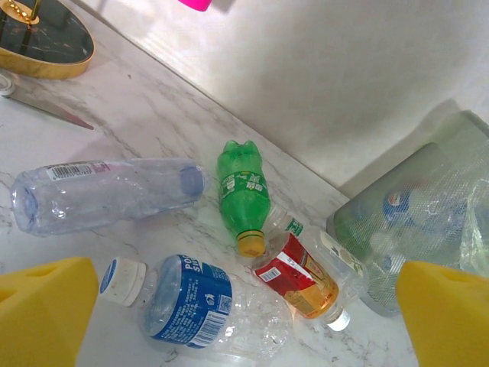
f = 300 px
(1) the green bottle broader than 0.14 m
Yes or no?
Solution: no
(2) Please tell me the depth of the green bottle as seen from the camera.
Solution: 0.35 m
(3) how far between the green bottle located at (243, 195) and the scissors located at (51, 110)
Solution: 0.22 m
